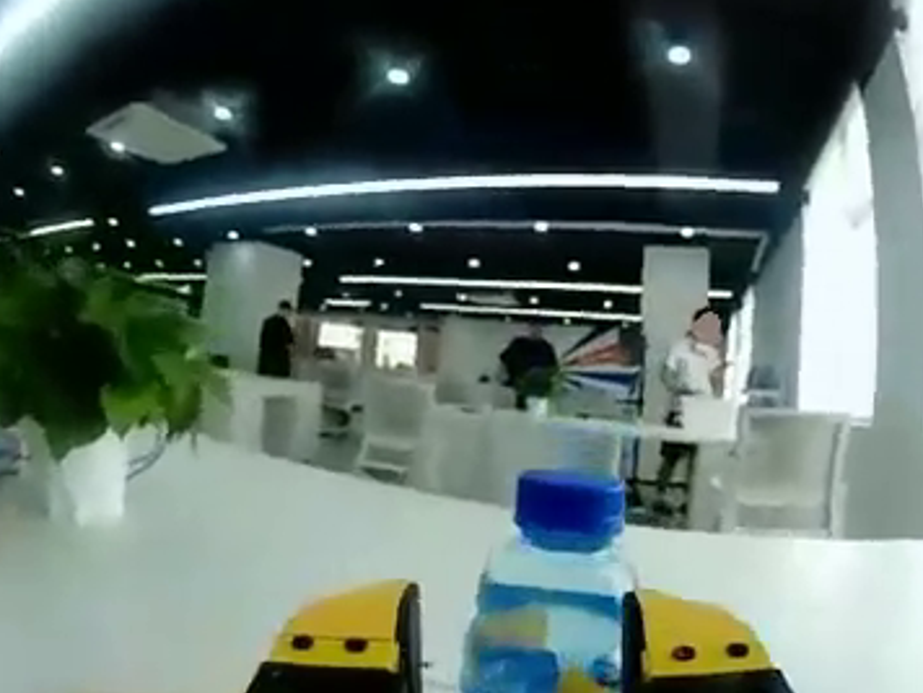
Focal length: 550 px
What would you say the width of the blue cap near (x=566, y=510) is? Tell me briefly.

It measures about 0.037 m.

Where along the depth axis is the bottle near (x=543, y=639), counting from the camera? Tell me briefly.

Around 0.165 m.

